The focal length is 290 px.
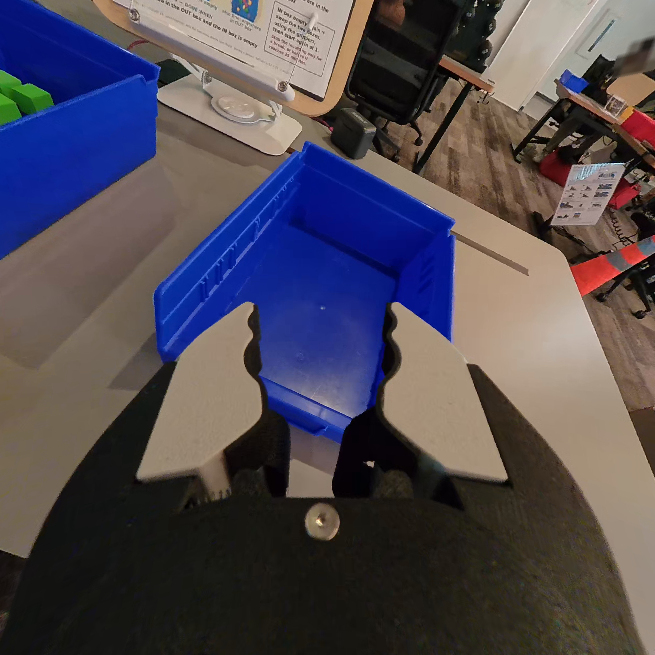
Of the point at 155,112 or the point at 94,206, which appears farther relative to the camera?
the point at 155,112

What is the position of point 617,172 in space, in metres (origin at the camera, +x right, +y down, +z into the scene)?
(1.942, -1.041, 1.950)

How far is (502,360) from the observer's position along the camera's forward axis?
1.357ft

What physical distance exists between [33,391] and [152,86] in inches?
13.47

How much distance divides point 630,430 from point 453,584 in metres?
0.58

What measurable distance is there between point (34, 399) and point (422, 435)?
0.916ft

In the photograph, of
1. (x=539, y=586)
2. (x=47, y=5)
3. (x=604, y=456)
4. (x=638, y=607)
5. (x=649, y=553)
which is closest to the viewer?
(x=539, y=586)

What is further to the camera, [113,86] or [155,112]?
[155,112]

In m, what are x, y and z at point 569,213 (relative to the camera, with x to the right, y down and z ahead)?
(1.833, -0.865, 2.202)

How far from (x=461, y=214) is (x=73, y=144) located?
63.5 cm

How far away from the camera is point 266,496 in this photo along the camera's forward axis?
57 mm

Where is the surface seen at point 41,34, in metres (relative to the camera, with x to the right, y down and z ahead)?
(-0.324, -0.332, 0.314)

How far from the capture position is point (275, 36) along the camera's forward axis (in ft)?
1.22

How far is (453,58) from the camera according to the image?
182.8cm

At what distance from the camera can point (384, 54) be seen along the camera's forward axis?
165.9 centimetres

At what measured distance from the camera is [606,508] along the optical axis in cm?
33.8

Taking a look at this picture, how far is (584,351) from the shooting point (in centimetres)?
49.6

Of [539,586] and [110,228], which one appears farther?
[110,228]

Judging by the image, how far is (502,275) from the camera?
0.54m

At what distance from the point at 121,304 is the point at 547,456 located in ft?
1.06

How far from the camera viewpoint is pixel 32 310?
23.9cm

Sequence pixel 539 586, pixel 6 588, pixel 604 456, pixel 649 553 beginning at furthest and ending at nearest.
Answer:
pixel 604 456
pixel 649 553
pixel 6 588
pixel 539 586

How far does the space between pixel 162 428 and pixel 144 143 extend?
42.9 cm
